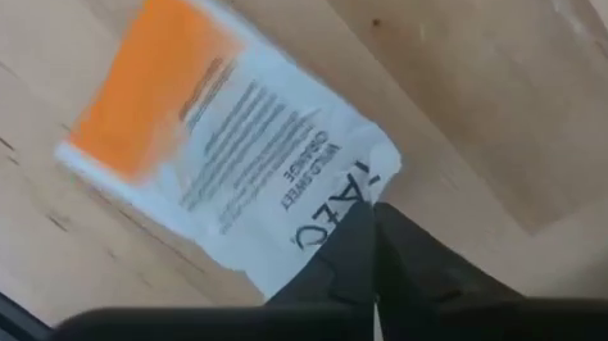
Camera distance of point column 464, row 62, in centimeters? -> 9.6
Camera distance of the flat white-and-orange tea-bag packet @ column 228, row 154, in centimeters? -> 11.3
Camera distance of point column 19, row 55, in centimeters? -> 11.4
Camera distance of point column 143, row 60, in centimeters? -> 10.7
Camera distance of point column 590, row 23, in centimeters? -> 8.8
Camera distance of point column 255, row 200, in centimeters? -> 11.8
